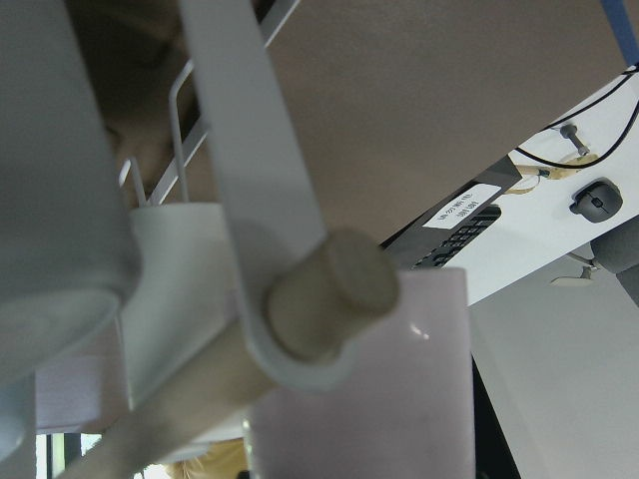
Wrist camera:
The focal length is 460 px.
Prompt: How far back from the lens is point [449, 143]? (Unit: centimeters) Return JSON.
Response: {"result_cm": 33.8}

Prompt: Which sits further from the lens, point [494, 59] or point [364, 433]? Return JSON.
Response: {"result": "point [494, 59]"}

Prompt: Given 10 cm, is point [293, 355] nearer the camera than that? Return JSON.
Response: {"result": true}

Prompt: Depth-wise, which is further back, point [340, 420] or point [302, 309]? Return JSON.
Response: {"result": "point [340, 420]"}

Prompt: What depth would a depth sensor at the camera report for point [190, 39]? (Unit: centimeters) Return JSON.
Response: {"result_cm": 8.9}

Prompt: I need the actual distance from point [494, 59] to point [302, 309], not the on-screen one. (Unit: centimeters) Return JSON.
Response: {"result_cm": 26.5}

